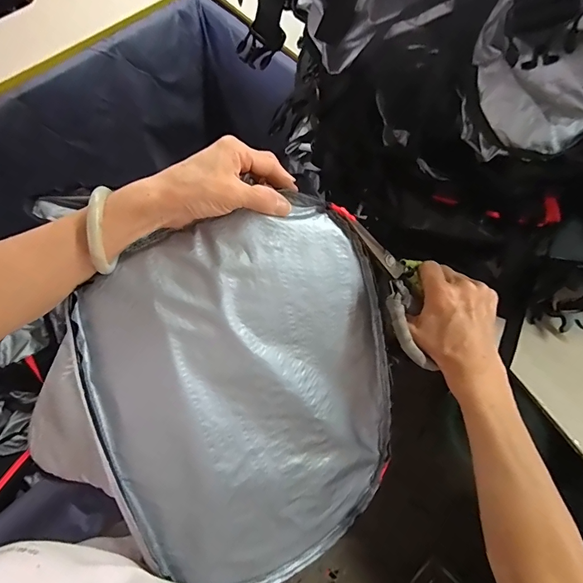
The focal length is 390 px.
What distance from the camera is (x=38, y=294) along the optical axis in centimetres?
29.0

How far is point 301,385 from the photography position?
1.268ft

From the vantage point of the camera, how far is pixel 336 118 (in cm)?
58.4

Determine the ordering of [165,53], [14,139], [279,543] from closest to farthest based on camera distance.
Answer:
[279,543] < [14,139] < [165,53]

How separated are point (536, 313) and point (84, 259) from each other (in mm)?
732

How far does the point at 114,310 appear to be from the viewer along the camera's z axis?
33.5 centimetres

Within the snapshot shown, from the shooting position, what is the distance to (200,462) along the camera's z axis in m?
0.350

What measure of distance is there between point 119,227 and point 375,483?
398 millimetres

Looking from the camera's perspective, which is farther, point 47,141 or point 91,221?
point 47,141

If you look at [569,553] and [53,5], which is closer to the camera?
[569,553]

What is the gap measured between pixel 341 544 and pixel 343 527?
3.164 feet

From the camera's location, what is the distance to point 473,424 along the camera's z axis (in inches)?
13.97

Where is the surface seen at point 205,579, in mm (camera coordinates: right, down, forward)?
(-82, 274, 364)

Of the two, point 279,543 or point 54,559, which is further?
point 279,543

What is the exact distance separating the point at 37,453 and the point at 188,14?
42.45 inches

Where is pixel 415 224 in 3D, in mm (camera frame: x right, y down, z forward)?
(180, -98, 582)

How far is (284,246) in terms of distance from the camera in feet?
1.151

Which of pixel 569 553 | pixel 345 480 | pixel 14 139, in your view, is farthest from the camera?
pixel 14 139

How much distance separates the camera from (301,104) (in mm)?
784

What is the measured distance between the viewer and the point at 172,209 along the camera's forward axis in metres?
0.314

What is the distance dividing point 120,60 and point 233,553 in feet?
3.555

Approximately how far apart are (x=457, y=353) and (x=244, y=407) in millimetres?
204

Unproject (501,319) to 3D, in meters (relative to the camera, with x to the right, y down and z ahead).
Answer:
(0.372, 0.051, 0.713)
